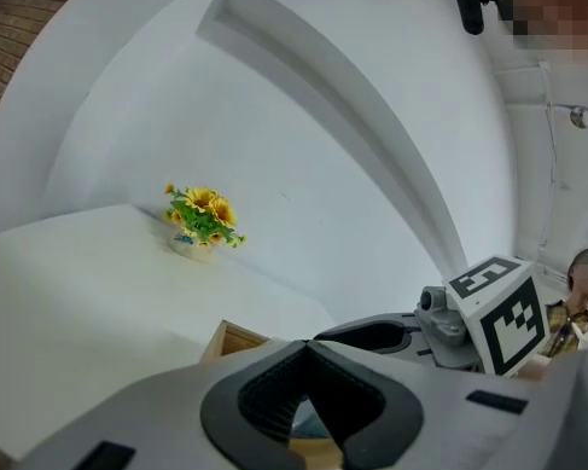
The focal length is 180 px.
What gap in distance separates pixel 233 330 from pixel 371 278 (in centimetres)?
82.3

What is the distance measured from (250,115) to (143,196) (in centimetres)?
40.3

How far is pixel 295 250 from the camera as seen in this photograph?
2.209ft

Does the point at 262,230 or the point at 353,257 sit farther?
the point at 353,257

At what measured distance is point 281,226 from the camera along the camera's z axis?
2.083ft

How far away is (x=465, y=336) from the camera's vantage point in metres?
0.089

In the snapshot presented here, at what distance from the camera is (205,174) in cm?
51.6

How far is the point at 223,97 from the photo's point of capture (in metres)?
0.471

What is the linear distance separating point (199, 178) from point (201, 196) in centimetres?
13.7

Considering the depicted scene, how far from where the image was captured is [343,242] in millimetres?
734

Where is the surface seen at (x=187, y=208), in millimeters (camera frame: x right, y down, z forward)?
(-237, -63, 381)

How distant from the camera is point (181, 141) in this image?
46.9 centimetres

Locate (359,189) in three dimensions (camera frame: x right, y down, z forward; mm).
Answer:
(256, -186, 694)

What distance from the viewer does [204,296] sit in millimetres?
321

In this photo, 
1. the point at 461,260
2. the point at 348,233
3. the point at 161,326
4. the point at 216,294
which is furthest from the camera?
the point at 461,260

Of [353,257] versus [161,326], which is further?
[353,257]

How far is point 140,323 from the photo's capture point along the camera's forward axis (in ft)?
0.581

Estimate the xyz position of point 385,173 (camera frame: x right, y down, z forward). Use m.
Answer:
(0.388, -0.271, 0.717)

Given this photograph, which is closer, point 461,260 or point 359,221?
point 359,221

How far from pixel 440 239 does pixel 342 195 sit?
32.88 inches

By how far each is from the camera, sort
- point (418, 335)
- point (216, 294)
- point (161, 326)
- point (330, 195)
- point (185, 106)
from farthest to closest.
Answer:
1. point (330, 195)
2. point (185, 106)
3. point (216, 294)
4. point (161, 326)
5. point (418, 335)

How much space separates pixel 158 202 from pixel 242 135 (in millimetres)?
320

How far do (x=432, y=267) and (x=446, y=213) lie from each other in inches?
19.29
